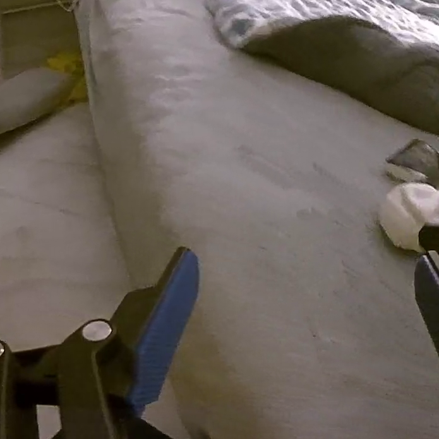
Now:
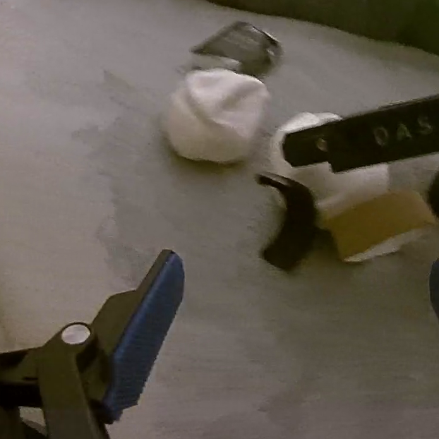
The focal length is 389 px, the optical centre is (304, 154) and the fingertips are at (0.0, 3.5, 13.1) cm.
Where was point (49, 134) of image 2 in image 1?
[274, 209]
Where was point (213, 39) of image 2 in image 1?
[399, 152]
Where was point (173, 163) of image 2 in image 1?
[389, 250]
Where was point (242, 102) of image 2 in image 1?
out of view
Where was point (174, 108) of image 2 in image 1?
[394, 210]
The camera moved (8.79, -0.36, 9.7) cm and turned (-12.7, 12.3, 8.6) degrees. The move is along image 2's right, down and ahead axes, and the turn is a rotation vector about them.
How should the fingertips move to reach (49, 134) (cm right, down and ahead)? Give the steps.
Match in image 1: (274, 209)
Lens distortion: too large to triangulate
Depth ≈ 23.9 cm
Right of the camera ≈ -18.6 cm
Down from the camera ≈ -1.4 cm
Offset = (right, down, depth) − fingertips = (-18.6, -1.4, 23.9) − (0.0, 3.5, 13.1) = (-18.6, -4.9, 10.8) cm
Between the fingers? no
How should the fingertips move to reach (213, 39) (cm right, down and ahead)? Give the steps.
Match in image 1: (399, 152)
Lens distortion: too large to triangulate
Depth ≈ 32.3 cm
Right of the camera ≈ -8.0 cm
Down from the camera ≈ -10.1 cm
Offset = (right, down, depth) − fingertips = (-8.0, -10.1, 32.3) − (0.0, 3.5, 13.1) = (-8.0, -13.6, 19.2) cm
Between the fingers? no
